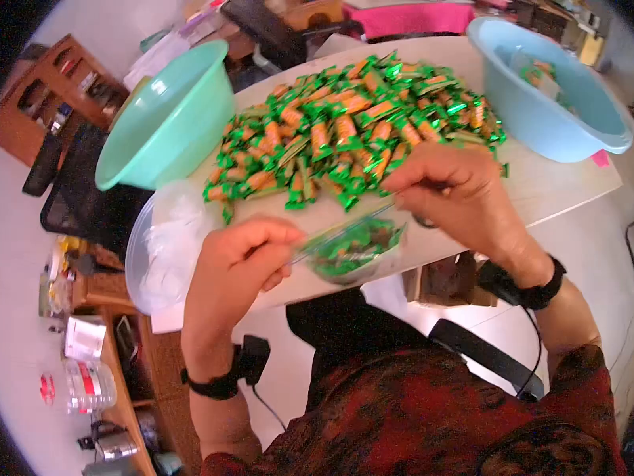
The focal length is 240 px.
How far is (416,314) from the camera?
3.159ft

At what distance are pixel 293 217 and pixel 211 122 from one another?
0.337 metres

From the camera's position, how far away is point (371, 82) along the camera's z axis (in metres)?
0.330

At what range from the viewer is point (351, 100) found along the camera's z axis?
12.73 inches

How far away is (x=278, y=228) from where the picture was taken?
0.198 m

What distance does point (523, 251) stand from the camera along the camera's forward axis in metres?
0.138

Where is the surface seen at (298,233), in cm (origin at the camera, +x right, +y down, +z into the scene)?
(-1.6, -0.4, 20.9)

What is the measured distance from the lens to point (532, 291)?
0.165 meters

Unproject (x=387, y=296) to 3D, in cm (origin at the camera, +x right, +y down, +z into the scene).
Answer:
(30.4, 25.4, 100.7)

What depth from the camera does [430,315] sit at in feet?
3.079

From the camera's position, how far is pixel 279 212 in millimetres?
404

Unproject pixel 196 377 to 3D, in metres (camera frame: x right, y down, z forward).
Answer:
(-0.119, 0.130, 0.184)

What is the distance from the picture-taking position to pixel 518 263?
0.141 meters
